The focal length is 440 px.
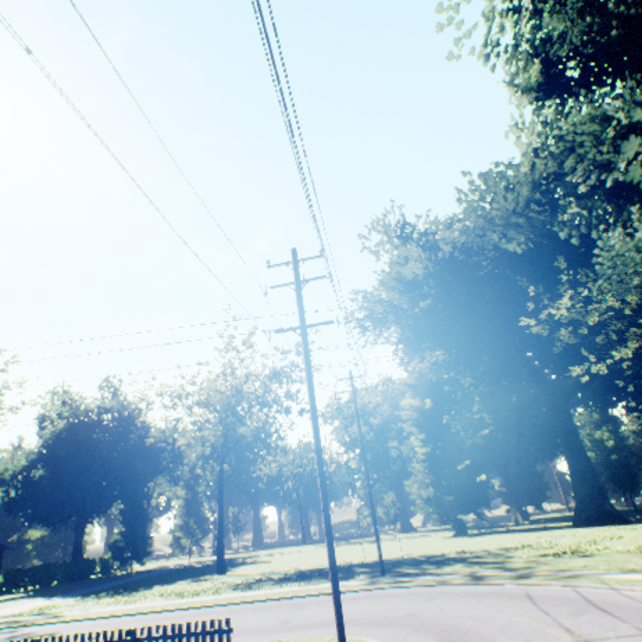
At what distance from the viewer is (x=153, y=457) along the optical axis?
62902 mm

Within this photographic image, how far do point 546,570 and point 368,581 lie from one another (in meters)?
8.38

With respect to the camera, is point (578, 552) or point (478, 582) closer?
point (478, 582)

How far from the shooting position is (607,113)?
1618 centimetres

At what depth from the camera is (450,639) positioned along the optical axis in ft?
37.4

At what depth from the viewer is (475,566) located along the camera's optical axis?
24755 millimetres

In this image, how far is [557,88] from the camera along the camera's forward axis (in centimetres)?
1951

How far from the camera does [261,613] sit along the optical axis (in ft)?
59.1

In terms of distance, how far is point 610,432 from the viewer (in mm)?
80818

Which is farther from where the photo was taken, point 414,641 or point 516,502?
point 516,502

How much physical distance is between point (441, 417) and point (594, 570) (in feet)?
134

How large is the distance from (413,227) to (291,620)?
37.4 m

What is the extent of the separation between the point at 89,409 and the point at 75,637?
50.8 meters

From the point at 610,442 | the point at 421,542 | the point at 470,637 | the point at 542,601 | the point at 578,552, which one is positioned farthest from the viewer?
the point at 610,442

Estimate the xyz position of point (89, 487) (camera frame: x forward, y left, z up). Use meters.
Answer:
(53.89, 28.93, -20.75)

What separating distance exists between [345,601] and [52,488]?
51.4 meters

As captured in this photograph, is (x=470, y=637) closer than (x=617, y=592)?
Yes

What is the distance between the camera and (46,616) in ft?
78.1

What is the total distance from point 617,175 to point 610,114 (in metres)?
2.13

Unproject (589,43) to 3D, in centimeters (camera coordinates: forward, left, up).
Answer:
(1774, -1031, 1067)

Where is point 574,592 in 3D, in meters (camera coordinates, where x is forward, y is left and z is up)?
(15.37, -8.51, -9.20)

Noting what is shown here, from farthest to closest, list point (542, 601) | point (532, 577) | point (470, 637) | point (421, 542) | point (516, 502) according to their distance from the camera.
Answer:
1. point (516, 502)
2. point (421, 542)
3. point (532, 577)
4. point (542, 601)
5. point (470, 637)

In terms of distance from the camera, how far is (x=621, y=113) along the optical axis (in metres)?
16.7
